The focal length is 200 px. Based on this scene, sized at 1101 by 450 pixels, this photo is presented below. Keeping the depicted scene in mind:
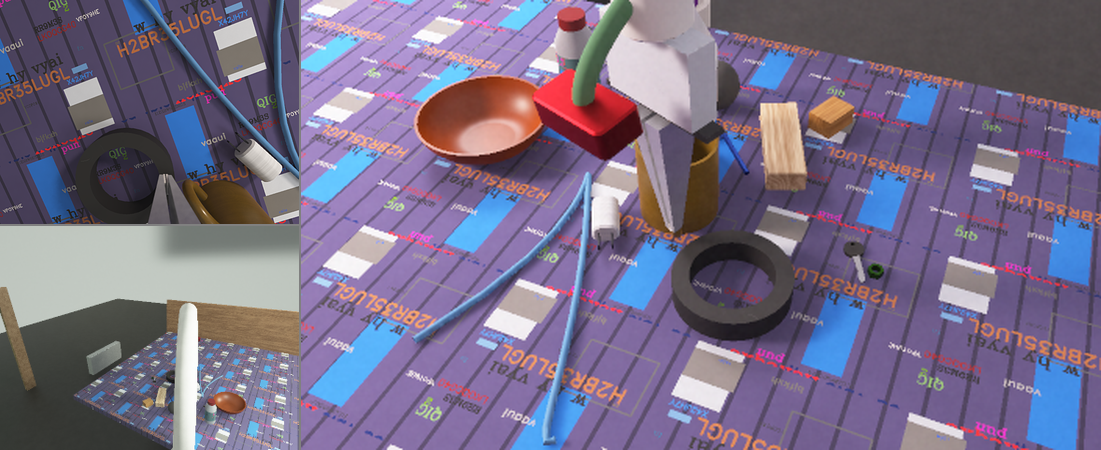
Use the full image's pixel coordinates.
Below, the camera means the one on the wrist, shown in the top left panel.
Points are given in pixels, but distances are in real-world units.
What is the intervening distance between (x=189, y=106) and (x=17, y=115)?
201mm

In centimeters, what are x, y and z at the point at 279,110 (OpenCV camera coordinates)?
(14.1, -0.1, 21.3)

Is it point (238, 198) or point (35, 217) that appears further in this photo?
point (35, 217)

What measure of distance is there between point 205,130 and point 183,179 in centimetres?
6.5

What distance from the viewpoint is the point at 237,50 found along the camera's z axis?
211 mm

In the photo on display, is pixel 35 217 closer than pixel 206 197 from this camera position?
No

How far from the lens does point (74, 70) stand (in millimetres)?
221

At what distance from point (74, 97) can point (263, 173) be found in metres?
0.221

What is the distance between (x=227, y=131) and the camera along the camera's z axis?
0.223 m

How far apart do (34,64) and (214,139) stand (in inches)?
8.70

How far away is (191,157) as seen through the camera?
0.228 m

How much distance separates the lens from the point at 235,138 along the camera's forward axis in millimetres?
223

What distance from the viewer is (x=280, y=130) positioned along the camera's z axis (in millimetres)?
220

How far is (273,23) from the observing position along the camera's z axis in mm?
206

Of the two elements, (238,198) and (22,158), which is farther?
(22,158)

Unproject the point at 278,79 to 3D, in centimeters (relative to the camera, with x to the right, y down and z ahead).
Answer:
(13.6, -3.4, 20.7)

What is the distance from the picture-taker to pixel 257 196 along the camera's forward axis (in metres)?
0.231
